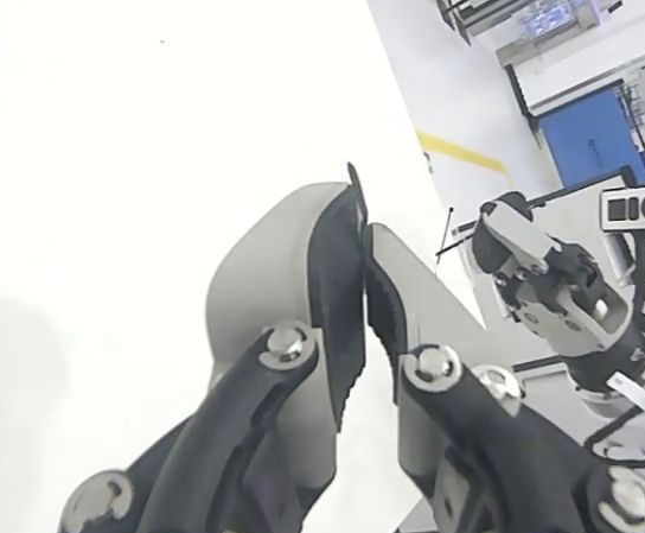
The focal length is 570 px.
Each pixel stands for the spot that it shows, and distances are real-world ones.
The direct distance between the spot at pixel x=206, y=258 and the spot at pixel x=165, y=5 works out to 18 centimetres.
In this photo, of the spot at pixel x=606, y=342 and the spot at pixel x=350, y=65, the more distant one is the spot at pixel x=350, y=65.
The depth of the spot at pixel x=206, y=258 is 33 centimetres.
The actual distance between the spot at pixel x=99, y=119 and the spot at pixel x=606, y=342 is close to 33 centimetres.
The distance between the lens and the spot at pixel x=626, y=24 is 322 centimetres.
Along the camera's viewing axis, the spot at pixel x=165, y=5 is 36 centimetres out.
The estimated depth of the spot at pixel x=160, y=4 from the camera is 36 centimetres.
